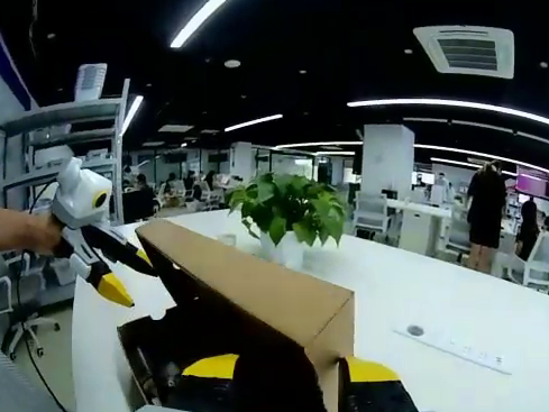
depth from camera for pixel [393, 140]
Maybe 4.94 meters.
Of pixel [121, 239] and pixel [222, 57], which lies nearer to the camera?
Pixel [121, 239] is closest.
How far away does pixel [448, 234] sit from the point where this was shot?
The camera is 2.39 meters from pixel [448, 234].
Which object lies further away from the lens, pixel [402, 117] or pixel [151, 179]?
Pixel [151, 179] sits farther back.
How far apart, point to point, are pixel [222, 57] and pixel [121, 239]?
roughly 3.22 meters
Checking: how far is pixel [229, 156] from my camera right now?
Pixel [229, 156] sits about 6.26 meters away.
